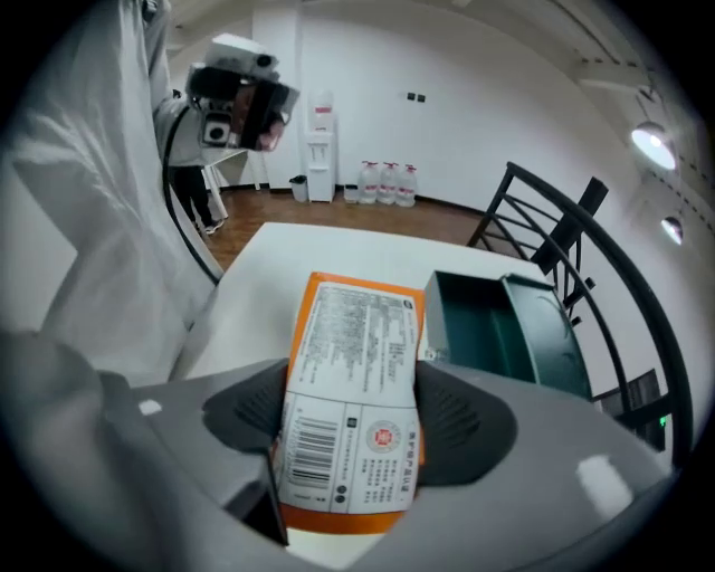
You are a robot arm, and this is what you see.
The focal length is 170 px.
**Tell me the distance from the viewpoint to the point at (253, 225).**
I'd estimate 66.1 in.

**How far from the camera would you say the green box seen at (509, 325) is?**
Its depth is about 8.2 in.

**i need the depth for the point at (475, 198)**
Looks like 80.2 in.

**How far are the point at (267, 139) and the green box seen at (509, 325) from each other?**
That's roughly 16.7 in.

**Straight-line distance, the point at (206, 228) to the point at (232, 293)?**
About 87.1 in, straight-line.

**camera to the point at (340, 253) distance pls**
I'd say 12.9 in.

